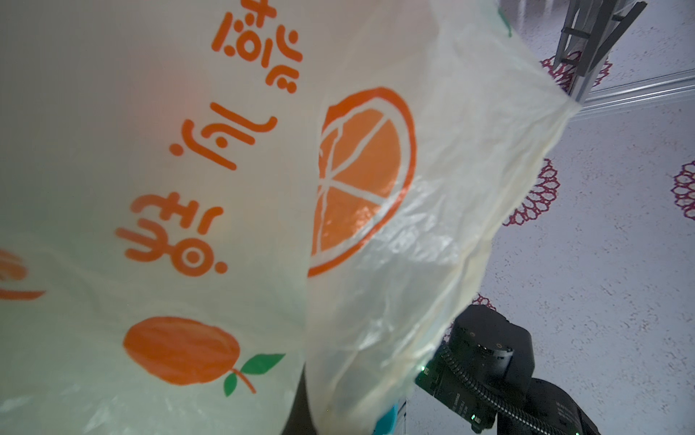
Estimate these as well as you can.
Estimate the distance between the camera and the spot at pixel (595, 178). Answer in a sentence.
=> The depth is 58 centimeters.
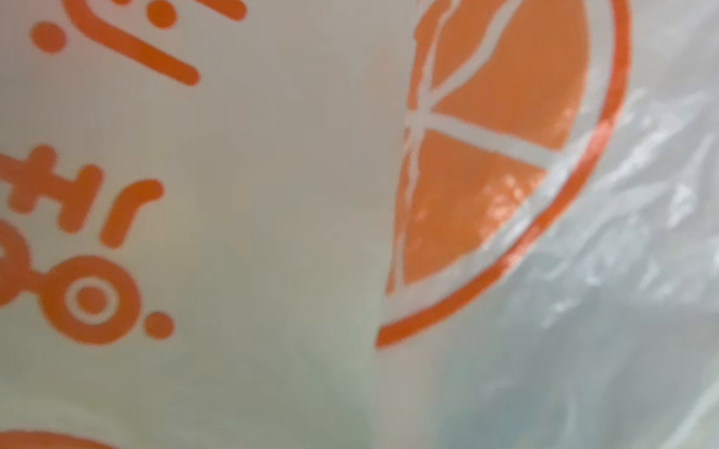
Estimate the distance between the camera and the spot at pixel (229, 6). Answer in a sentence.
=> The depth is 13 centimeters.
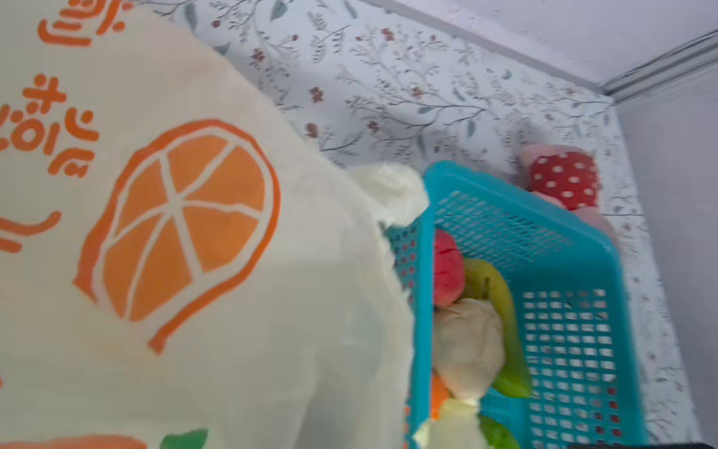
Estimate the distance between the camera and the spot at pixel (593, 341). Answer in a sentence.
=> The depth is 49 centimeters.
